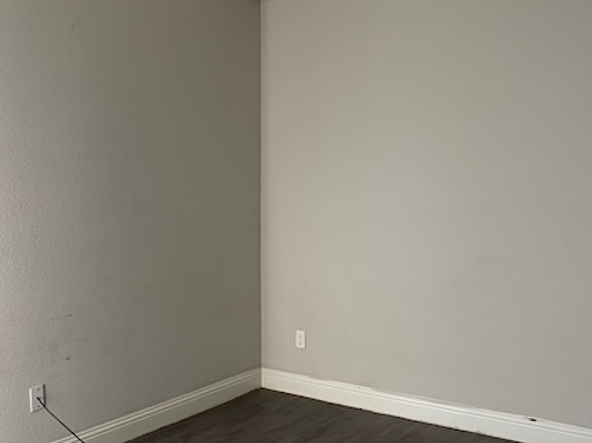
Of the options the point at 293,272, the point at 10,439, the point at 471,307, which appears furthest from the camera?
the point at 293,272

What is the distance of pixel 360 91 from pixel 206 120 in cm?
98

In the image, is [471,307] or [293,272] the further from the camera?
[293,272]

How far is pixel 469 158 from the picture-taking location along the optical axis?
145 inches

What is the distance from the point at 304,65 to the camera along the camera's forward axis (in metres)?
4.30

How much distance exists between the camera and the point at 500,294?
142 inches

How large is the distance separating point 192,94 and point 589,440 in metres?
2.90

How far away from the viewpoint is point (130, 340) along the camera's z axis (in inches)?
143

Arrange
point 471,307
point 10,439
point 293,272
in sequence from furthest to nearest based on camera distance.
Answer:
point 293,272, point 471,307, point 10,439

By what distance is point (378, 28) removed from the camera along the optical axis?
396cm

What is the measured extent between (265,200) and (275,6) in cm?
133

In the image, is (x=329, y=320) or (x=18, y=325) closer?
(x=18, y=325)

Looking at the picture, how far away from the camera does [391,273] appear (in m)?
3.99

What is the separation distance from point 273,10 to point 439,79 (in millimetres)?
1334

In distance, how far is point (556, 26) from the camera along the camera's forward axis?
3379 millimetres

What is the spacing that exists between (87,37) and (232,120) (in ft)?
3.82

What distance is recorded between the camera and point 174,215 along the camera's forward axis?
3.87m

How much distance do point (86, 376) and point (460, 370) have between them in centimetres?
205

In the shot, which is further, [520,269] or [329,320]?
[329,320]

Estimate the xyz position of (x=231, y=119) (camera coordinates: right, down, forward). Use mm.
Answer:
(-424, -669, 4254)

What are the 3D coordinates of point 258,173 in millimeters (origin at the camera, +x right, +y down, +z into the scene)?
(-257, -336, 4517)

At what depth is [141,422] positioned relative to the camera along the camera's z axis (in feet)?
12.1

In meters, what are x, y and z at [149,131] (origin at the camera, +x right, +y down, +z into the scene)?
(-0.83, -0.51, 3.69)
